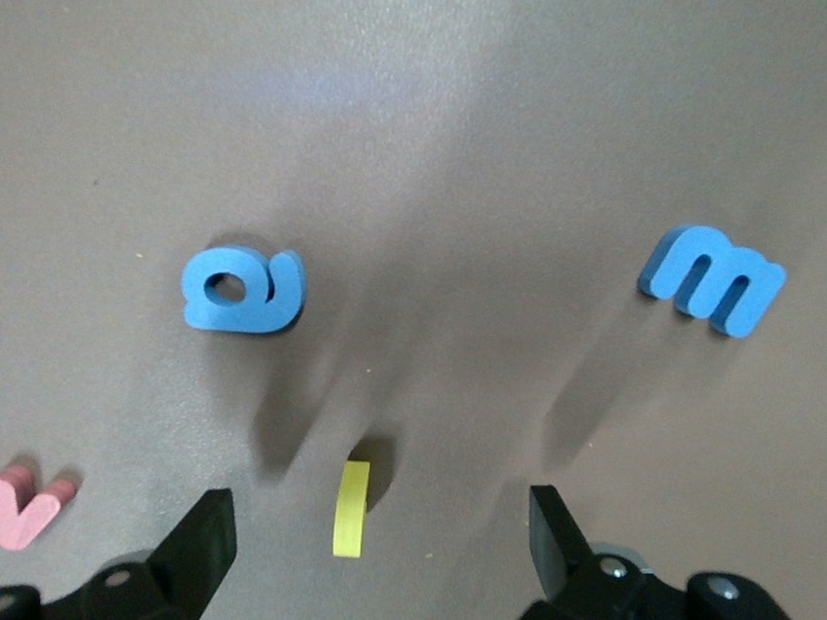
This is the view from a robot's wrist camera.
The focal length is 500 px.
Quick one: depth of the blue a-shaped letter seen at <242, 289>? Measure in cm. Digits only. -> 14.4
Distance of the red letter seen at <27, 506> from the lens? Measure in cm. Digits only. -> 15.3
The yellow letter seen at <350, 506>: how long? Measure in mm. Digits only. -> 27
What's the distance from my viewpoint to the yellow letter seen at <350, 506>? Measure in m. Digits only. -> 0.141
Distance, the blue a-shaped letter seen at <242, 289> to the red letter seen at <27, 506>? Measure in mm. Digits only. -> 97
